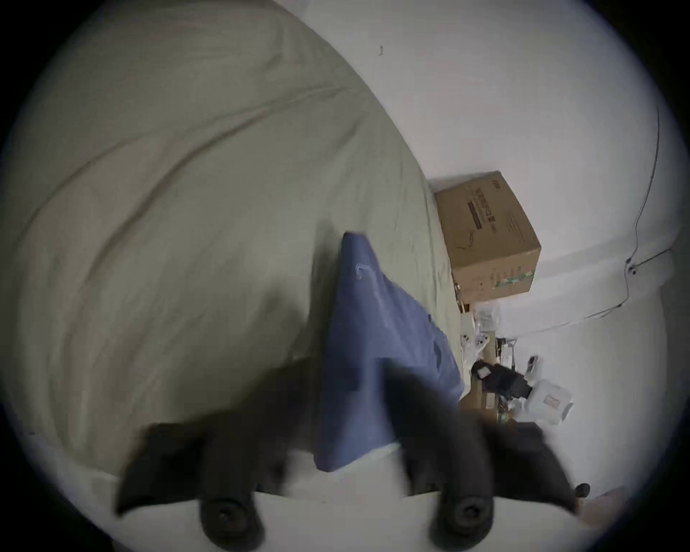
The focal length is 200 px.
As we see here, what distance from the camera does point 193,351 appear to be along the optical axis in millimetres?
74

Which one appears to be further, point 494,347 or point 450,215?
point 494,347

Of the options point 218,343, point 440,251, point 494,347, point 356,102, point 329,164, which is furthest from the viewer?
point 494,347

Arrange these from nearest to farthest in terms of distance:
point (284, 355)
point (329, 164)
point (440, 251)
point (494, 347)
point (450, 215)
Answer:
point (284, 355) < point (329, 164) < point (440, 251) < point (450, 215) < point (494, 347)

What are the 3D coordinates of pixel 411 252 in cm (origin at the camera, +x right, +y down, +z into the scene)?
(12.7, -4.7, 37.8)

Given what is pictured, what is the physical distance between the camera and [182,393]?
6.3 cm

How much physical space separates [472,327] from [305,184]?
1.028 meters

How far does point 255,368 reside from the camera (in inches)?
3.86

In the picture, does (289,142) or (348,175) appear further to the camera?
(348,175)

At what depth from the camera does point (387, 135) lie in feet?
1.756

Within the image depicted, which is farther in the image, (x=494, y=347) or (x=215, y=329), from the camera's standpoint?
(x=494, y=347)

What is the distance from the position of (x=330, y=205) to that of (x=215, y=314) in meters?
0.147

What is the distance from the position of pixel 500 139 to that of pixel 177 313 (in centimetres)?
141.3

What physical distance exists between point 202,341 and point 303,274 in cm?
8.2

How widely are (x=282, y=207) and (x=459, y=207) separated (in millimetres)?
1210

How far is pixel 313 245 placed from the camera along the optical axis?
6.34 inches

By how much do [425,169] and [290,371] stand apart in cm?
129.8

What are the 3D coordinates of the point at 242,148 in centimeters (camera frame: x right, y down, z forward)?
(-7.6, -9.4, 11.9)

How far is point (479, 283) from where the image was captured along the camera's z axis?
988 mm

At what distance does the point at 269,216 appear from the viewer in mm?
131

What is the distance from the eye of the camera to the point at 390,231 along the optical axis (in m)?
0.311

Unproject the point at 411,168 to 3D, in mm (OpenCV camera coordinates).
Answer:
(263, -432, 710)

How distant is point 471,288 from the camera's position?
1.046m
